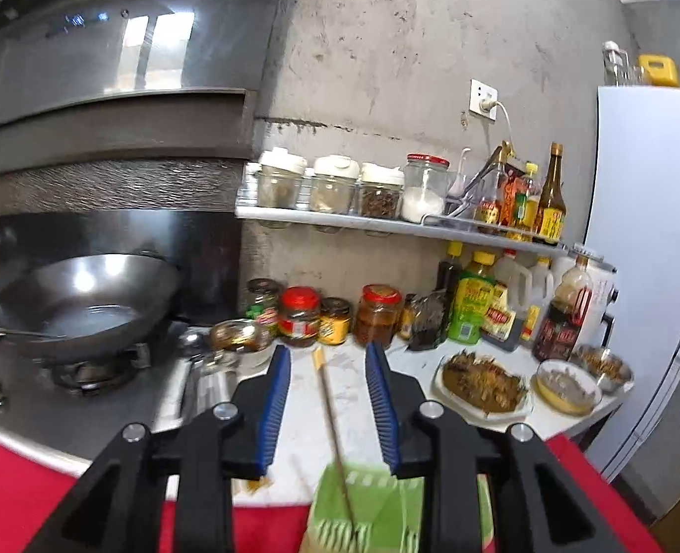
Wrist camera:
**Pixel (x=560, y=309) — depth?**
Estimated at 24.3 inches.

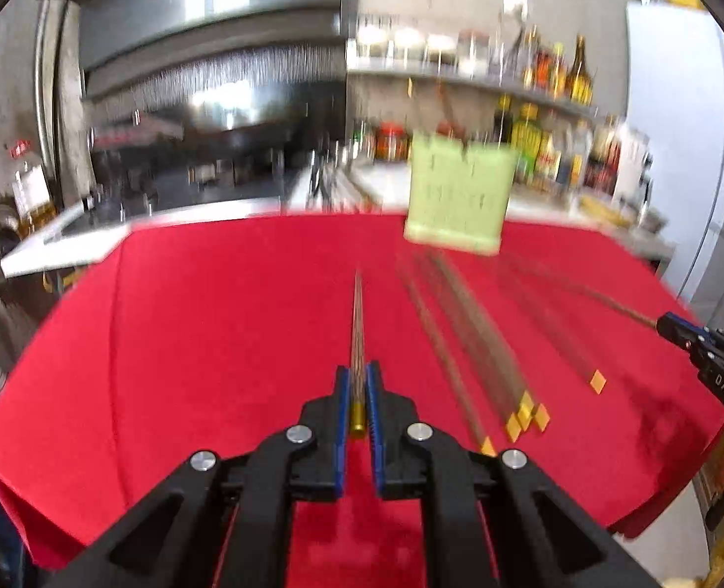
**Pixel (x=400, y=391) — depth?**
Estimated at 8.4 inches.

